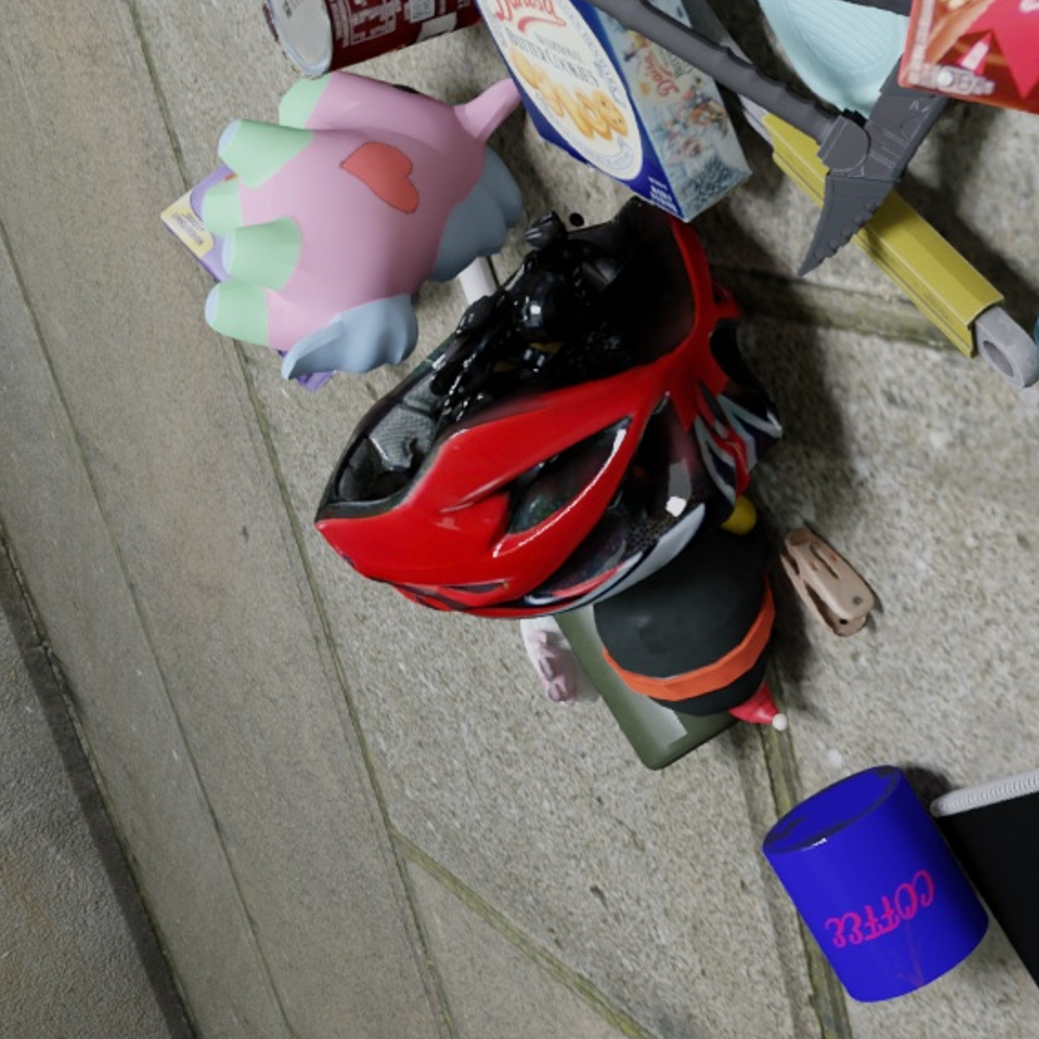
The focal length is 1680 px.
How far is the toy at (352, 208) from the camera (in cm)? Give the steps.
Edges: (182, 202), (521, 202)
True size ≈ 17.6 cm
Size in pixels = 521 − 182 = 339 px
Depth = focal length × true size ÷ size in pixels = 1680 × 17.6 ÷ 339 = 87.2 cm
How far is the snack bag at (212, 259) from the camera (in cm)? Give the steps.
Edges: (187, 191), (335, 372)
True size ≈ 16.2 cm
Size in pixels = √((335 − 187)² + (372 − 191)²) = 234 px
Depth = focal length × true size ÷ size in pixels = 1680 × 16.2 ÷ 234 = 116.3 cm
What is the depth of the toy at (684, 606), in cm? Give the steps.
Edges: (746, 498), (746, 722)
True size ≈ 11.9 cm
Size in pixels = 722 − 498 = 224 px
Depth = focal length × true size ÷ size in pixels = 1680 × 11.9 ÷ 224 = 89.2 cm
